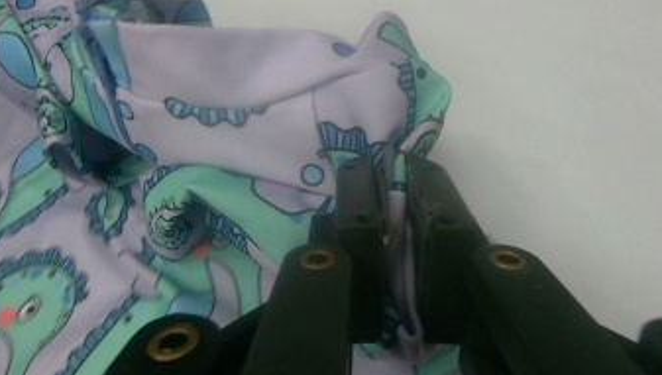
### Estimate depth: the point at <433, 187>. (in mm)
86

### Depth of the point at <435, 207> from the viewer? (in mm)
80

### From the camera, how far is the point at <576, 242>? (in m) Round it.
0.16

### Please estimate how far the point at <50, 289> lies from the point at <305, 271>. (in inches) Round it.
6

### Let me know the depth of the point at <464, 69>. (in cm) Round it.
21

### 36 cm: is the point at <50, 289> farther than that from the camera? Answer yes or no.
no

